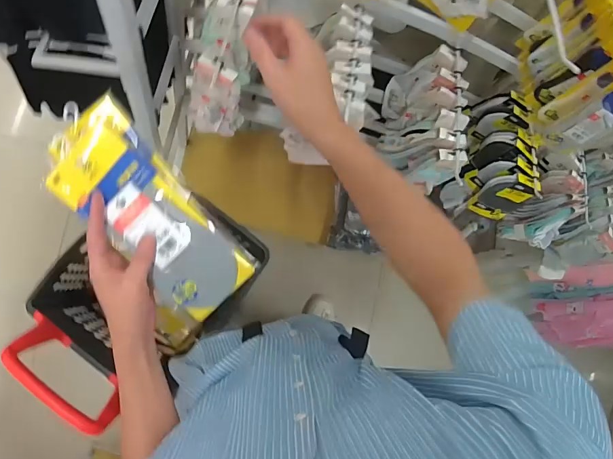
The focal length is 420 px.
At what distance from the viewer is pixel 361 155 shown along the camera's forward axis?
0.402m

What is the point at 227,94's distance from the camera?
0.566 meters

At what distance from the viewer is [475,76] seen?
2.947ft

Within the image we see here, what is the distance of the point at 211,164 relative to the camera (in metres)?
1.466

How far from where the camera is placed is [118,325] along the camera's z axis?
39.2cm

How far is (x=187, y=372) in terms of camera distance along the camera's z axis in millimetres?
598

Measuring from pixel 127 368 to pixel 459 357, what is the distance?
0.332 meters

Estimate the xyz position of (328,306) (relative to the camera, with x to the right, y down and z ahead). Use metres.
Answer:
(0.087, 0.282, 1.537)

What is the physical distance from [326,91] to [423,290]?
9.03 inches

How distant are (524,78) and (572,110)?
123 millimetres

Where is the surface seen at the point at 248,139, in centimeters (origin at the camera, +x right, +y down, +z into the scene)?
(-20.0, -32.1, 146.6)

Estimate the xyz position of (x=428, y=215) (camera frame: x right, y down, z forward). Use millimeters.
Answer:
(126, -14, 414)

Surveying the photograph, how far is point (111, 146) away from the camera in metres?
0.394

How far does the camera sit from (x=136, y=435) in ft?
1.280

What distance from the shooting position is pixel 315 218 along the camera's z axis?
1.493 meters
